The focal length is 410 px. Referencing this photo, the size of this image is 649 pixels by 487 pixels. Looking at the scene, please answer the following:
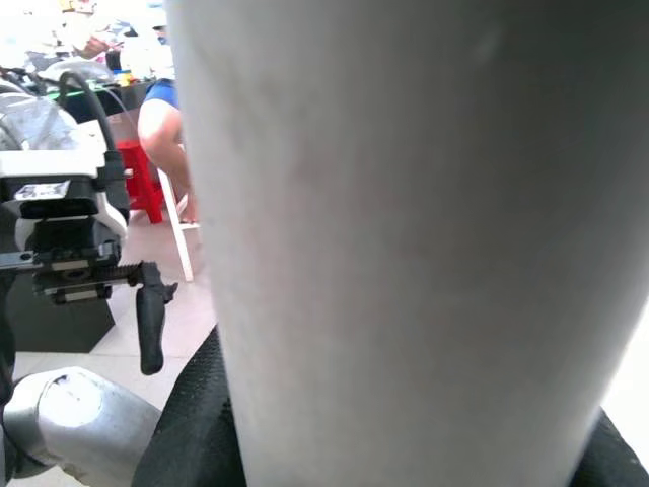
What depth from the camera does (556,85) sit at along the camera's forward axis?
1.56 inches

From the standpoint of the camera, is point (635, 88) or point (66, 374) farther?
point (66, 374)

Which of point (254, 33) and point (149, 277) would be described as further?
point (149, 277)

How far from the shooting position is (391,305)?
48 millimetres

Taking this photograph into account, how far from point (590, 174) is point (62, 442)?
1.399 ft

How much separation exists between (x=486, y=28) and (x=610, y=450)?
0.067 m

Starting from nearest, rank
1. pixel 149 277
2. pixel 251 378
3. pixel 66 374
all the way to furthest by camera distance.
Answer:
pixel 251 378
pixel 149 277
pixel 66 374

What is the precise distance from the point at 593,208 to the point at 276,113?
36mm

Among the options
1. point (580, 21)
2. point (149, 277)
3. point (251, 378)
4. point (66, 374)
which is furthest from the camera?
point (66, 374)

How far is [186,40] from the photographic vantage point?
47mm

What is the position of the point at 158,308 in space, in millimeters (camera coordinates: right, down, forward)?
(-104, 44, 256)

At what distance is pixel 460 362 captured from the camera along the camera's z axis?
5.1cm

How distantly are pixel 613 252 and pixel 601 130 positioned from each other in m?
0.015

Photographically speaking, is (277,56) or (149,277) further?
(149,277)

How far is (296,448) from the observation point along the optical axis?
0.061m

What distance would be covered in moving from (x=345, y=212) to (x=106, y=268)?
0.840 ft

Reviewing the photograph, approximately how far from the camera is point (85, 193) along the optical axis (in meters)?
0.232

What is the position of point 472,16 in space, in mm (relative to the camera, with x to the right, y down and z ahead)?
(14, -20, 38)

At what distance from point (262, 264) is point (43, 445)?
40.6 cm

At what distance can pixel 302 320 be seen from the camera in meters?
0.051

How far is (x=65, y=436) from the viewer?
342 mm

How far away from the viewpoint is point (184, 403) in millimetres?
67

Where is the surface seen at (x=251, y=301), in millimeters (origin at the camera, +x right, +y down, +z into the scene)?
(-10, 8, 55)
